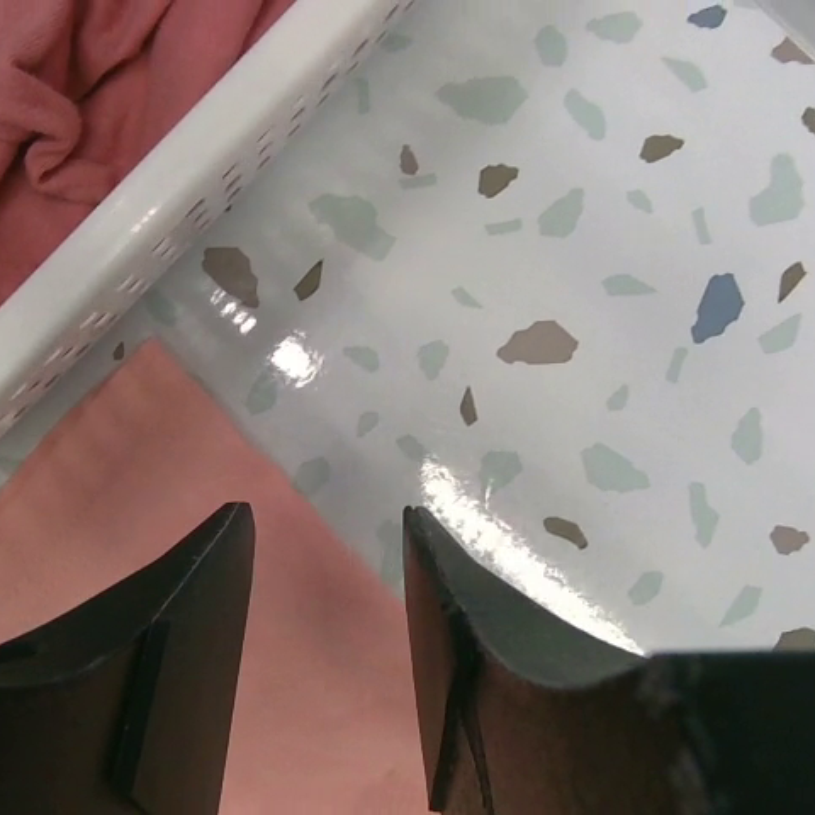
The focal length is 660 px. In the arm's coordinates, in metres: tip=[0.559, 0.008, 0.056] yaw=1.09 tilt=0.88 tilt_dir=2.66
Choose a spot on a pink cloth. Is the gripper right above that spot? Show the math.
Pink cloth: at (131, 471)
Where the gripper would land: (331, 504)
Error right in the image ~ -0.057 m
Error up in the image ~ 0.010 m
Image right, in the arm's axes = (cos(yaw), sin(yaw)) = (cos(1.09), sin(1.09)) = (0.462, 0.887)
Image up, in the arm's axes = (-sin(yaw), cos(yaw)) = (-0.887, 0.462)
Move = error right * image right + error up * image up = -0.057 * (0.462, 0.887) + 0.010 * (-0.887, 0.462) = (-0.035, -0.046) m
Goal = tip + move = (0.559, 0.008) + (-0.035, -0.046) = (0.524, -0.038) m
Distance to move = sqrt((-0.035)**2 + (-0.046)**2) = 0.058 m
Lined up (within 0.02 m)? 0.058 >= 0.02, so no
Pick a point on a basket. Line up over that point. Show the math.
Basket: at (258, 106)
Where the gripper would land: (331, 504)
Error right in the image ~ -0.008 m
Error up in the image ~ 0.070 m
Image right, in the arm's axes = (cos(yaw), sin(yaw)) = (cos(1.09), sin(1.09)) = (0.462, 0.887)
Image up, in the arm's axes = (-sin(yaw), cos(yaw)) = (-0.887, 0.462)
Move = error right * image right + error up * image up = -0.008 * (0.462, 0.887) + 0.070 * (-0.887, 0.462) = (-0.066, 0.025) m
Goal = tip + move = (0.559, 0.008) + (-0.066, 0.025) = (0.493, 0.033) m
Distance to move = sqrt((-0.066)**2 + 0.025**2) = 0.071 m
Already lined up (within 0.02 m)? 0.071 >= 0.02, so no
